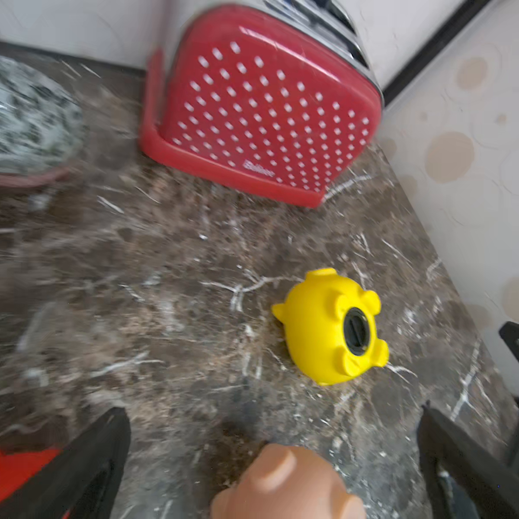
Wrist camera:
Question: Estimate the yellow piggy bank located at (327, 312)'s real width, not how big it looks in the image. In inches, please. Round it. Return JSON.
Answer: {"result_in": 4}

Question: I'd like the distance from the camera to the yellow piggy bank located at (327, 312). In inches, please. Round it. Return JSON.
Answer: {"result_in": 11}

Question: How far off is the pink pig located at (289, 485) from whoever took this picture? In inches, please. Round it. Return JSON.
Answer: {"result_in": 8}

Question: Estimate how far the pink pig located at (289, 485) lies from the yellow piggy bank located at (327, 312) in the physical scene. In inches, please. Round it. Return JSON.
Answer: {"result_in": 5}

